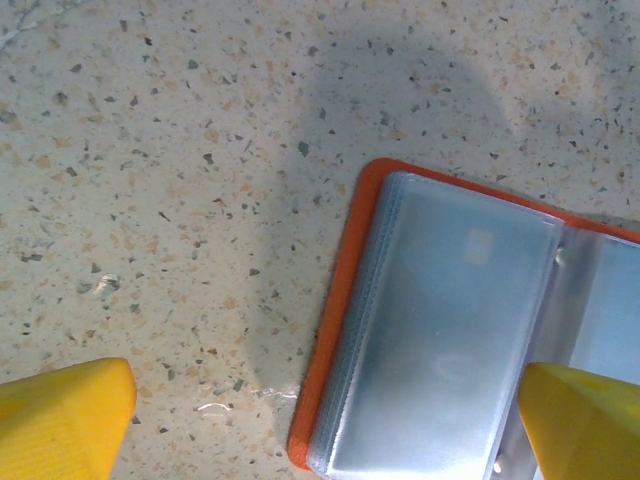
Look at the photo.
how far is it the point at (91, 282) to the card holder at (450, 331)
11 cm
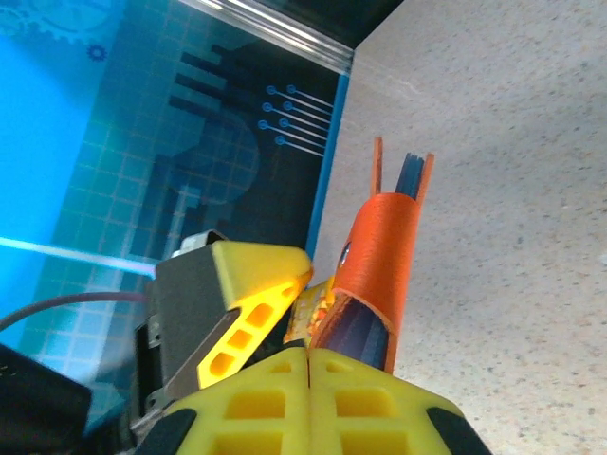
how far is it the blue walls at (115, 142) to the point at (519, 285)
60 cm
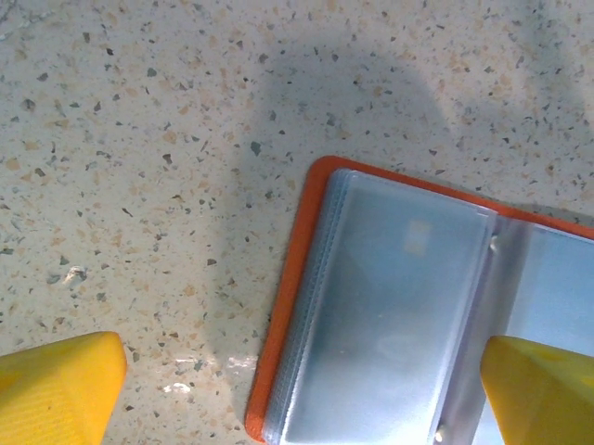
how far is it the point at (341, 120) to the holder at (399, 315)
7 cm
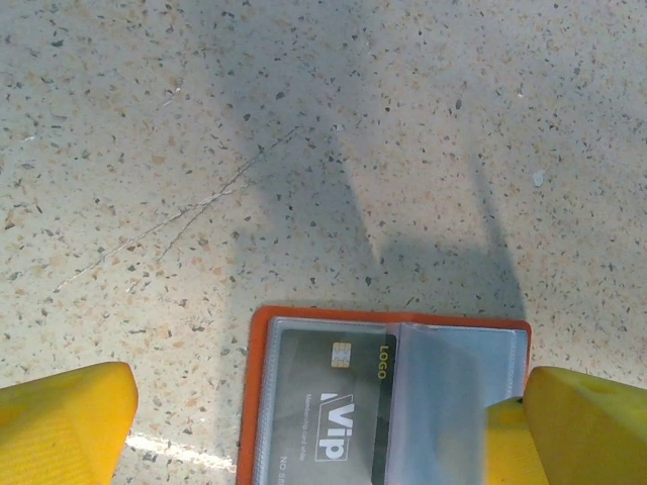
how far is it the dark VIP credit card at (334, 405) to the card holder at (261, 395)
3 cm
